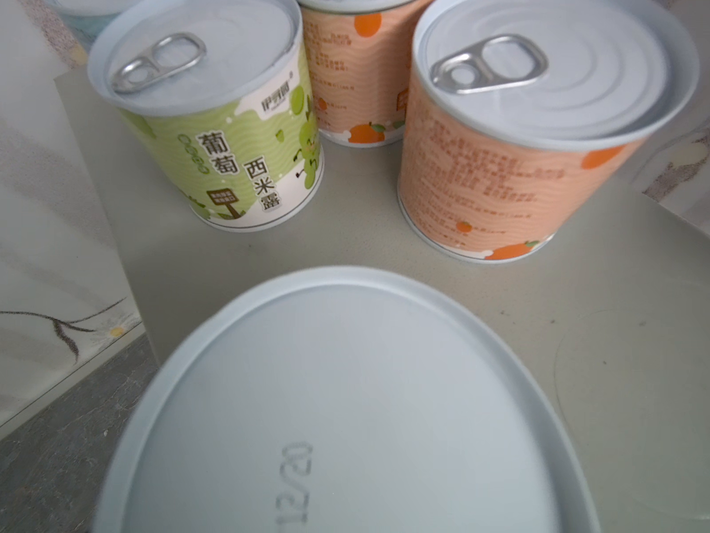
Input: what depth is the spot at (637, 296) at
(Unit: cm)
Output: 12.0 centimetres
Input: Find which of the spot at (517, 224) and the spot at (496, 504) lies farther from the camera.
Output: the spot at (517, 224)
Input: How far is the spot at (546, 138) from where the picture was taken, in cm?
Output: 7.7 centimetres
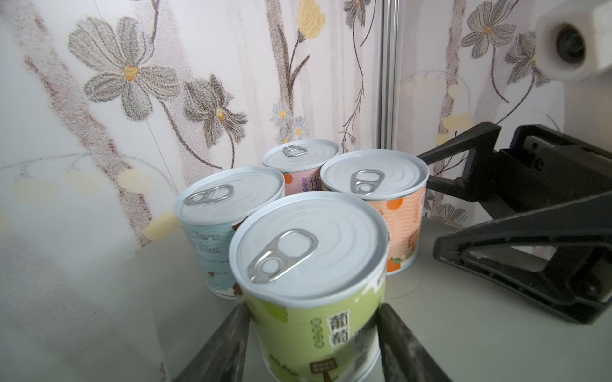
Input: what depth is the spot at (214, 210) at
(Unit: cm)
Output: 13.2 centimetres
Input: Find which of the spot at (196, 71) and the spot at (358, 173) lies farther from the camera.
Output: the spot at (196, 71)
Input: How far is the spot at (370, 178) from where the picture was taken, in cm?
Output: 14.5 centimetres
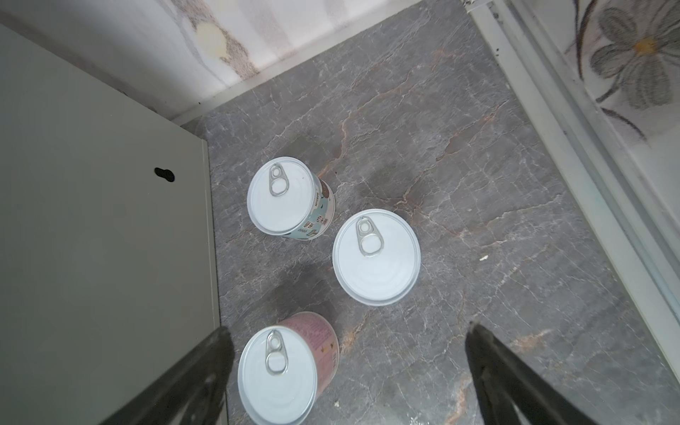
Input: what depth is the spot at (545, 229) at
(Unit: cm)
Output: 22.9 centimetres
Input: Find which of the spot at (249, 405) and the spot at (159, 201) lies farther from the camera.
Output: the spot at (159, 201)
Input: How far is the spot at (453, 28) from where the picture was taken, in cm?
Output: 29.5 centimetres
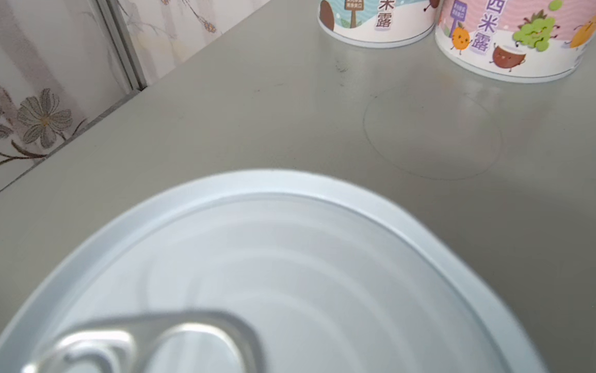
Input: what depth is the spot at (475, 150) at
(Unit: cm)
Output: 15.7 centimetres
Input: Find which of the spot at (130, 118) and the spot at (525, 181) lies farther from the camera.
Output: the spot at (130, 118)
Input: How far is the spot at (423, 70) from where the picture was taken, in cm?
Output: 19.3 centimetres
